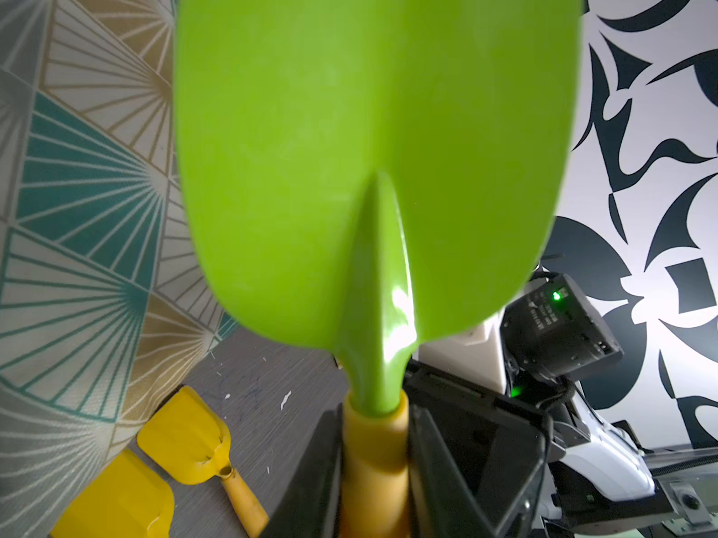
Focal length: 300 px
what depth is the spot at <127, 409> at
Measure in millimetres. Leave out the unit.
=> 208
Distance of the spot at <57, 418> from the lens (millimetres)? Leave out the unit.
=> 176
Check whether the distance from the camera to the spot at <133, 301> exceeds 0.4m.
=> Nope
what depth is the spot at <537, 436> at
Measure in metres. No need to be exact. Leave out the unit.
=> 0.14
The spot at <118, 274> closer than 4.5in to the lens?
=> Nope
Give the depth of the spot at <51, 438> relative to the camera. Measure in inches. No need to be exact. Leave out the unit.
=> 7
